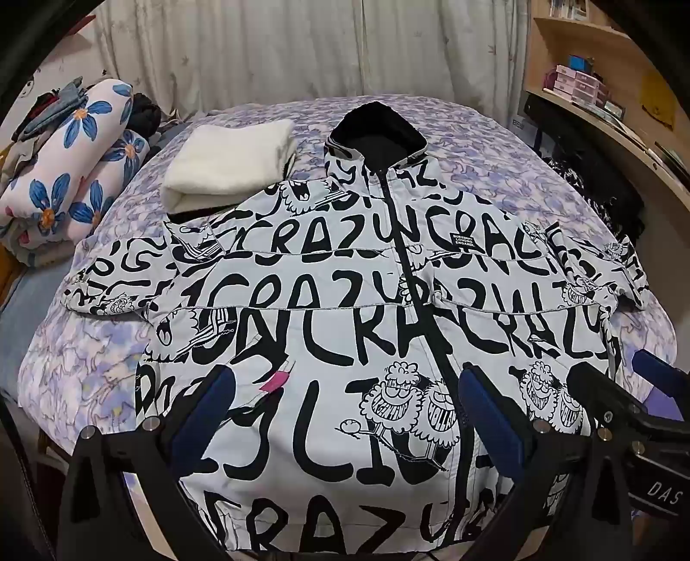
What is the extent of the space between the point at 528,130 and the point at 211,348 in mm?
1637

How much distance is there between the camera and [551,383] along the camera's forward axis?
8.36 inches

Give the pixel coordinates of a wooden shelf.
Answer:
(655, 167)

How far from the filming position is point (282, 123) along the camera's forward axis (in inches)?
21.87

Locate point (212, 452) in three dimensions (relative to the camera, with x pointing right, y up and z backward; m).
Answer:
(-0.116, -0.142, -0.185)

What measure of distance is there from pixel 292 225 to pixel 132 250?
1.110 feet

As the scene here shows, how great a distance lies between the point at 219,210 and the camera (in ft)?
1.66

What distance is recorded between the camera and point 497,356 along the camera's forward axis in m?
0.24

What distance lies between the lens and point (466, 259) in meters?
0.38

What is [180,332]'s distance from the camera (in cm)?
29.6

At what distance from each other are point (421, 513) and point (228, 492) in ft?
0.55

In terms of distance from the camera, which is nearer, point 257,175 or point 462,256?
point 462,256

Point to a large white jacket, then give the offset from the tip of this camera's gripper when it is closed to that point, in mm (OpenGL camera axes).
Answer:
(345,276), offset (3, 57, -232)

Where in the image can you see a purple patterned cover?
(86, 354)

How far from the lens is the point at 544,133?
2.815ft

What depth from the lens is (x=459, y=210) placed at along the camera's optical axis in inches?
17.44

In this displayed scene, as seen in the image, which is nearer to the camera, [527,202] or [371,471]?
[371,471]

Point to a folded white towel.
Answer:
(233, 160)

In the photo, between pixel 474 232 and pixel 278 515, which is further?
pixel 474 232

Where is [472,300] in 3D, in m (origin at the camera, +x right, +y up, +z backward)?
(0.176, -0.010, -0.334)

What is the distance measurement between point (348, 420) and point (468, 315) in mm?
193
